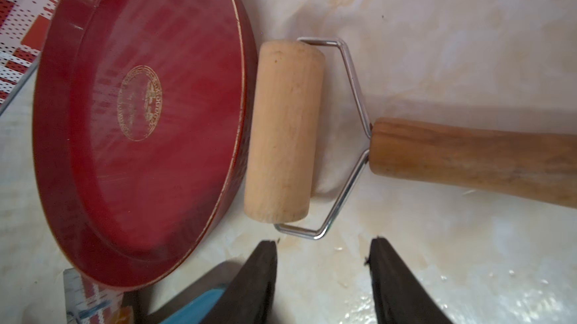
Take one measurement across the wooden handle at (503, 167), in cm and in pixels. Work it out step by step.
Physical size: about 2.4 cm
Endpoints: (501, 192), (507, 132)
Apparent size = sqrt((507 - 501)^2 + (192 - 132)^2) = 60 px
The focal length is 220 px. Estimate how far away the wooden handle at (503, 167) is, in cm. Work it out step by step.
Distance from the camera = focal length * physical size / apparent size = 220 * 2.4 / 60 = 8.8 cm
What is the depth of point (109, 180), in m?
0.236
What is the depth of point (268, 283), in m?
0.094
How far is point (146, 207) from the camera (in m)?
0.210
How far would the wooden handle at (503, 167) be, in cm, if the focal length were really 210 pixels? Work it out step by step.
Distance from the camera = focal length * physical size / apparent size = 210 * 2.4 / 60 = 8.4 cm
